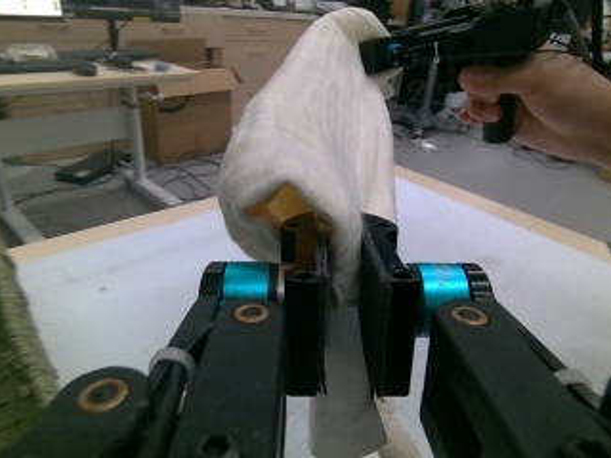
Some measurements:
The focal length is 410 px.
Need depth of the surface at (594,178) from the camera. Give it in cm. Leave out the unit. 284
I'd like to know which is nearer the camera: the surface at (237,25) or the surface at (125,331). surface at (125,331)
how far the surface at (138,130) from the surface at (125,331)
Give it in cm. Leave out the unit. 176
